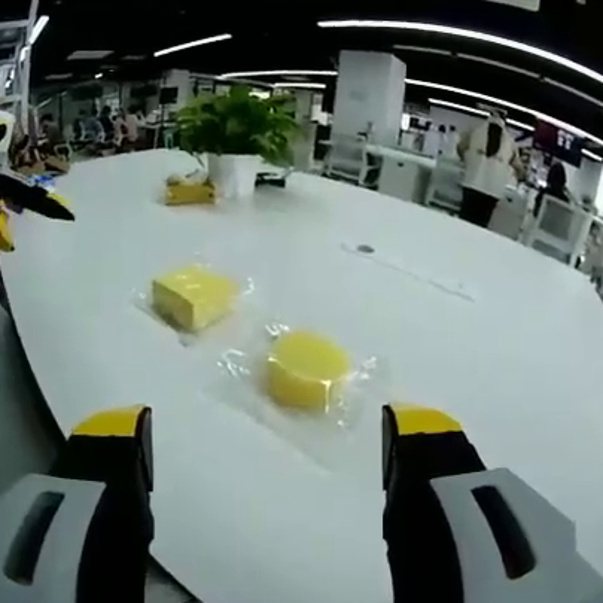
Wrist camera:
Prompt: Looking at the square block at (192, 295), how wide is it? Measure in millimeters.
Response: About 96 millimeters across.

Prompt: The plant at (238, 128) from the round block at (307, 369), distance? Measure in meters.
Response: Roughly 0.652 meters in a straight line.

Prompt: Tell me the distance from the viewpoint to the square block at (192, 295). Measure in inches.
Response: The depth is 14.3 inches.

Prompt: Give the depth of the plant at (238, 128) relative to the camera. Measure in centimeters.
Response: Close to 73.4 centimeters.

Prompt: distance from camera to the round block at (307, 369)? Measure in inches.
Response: Roughly 10.8 inches from the viewpoint.

